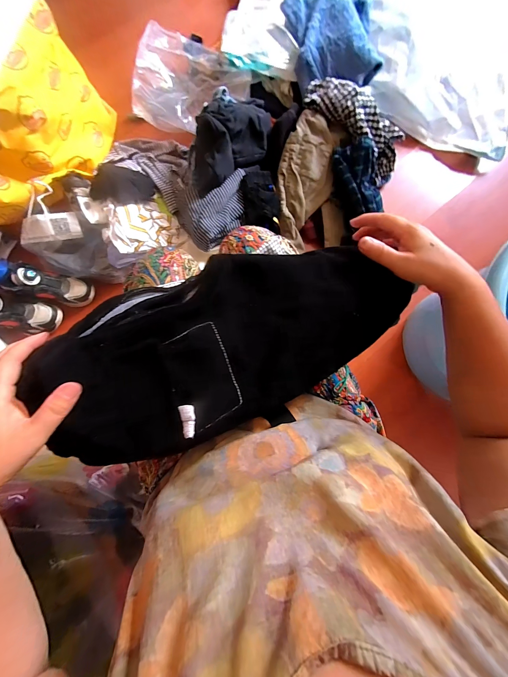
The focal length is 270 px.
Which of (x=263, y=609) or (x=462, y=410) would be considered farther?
(x=462, y=410)

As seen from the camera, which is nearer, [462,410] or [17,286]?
[462,410]

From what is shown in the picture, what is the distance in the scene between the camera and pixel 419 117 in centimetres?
83.1

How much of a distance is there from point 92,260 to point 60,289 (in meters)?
0.120

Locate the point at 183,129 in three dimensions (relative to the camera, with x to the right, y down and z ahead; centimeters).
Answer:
(-20.5, -60.7, 77.3)

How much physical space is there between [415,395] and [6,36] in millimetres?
1261

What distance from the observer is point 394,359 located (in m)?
0.824

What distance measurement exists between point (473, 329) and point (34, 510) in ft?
2.261

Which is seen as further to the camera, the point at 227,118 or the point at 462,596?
the point at 227,118

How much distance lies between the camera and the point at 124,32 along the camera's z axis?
910 millimetres

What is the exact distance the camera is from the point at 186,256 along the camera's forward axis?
38.1 cm

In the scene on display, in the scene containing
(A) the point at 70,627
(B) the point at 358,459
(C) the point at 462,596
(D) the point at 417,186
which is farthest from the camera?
(D) the point at 417,186

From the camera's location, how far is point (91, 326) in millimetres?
283

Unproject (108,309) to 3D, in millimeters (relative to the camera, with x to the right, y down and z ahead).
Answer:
(-158, -32, 290)

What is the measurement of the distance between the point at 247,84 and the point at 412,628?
1.078m

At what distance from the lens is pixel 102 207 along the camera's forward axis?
67.3 centimetres

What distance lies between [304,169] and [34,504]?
3.159ft

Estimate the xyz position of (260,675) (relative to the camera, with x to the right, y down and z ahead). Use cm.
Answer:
(0.3, 16.5, 13.0)

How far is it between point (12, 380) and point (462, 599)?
14.06 inches

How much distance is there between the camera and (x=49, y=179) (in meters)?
0.682

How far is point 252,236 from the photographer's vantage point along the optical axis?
0.377m

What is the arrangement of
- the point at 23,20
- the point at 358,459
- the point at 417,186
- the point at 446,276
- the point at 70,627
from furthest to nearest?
the point at 417,186, the point at 23,20, the point at 70,627, the point at 446,276, the point at 358,459

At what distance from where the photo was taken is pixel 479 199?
0.855 metres
